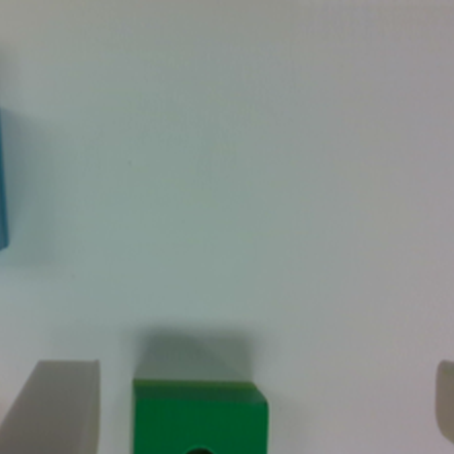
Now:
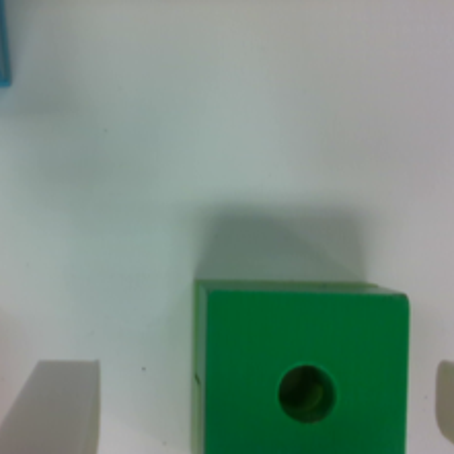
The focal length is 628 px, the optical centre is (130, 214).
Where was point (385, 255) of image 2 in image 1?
[266, 363]
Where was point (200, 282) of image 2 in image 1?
[135, 383]
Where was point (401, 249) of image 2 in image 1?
[277, 359]
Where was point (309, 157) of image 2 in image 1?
[214, 294]
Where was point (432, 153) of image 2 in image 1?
[299, 292]
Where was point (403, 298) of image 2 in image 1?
[265, 405]
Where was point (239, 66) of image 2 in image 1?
[166, 231]
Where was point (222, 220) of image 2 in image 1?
[153, 338]
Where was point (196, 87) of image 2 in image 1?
[136, 245]
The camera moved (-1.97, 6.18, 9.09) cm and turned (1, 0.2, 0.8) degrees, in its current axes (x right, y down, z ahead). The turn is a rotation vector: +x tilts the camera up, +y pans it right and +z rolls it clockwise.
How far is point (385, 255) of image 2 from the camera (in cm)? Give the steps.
Match in image 1: (266, 363)
Lens distortion: small
Corrected for the turn = (266, 363) rotated by (-1, -0.2, -0.8) degrees = (266, 373)
Disparity in x = 266 - 385 = -119 px
Pixels from centre = 266 - 130 = 136 px
Depth = (focal length * move right - pixels from centre * move ahead) / disparity = (628 * (-1.97) - 136 * 9.09) / (-119) = (-1237.16 - 1236.24) / (-119) = -2473.4 / (-119) = 20.8 cm
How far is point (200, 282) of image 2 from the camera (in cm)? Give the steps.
Match in image 1: (135, 383)
Lens distortion: small
Corrected for the turn = (135, 383) rotated by (-1, -0.2, -0.8) degrees = (135, 395)
Disparity in y = 395 - 282 = 113 px
Pixels from centre = 395 - 214 = 181 px
Depth = (focal length * move down - pixels from centre * move ahead) / disparity = (628 * 6.18 - 181 * 9.09) / 113 = (3881.04 - 1645.29) / 113 = 2235.75 / 113 = 19.8 cm
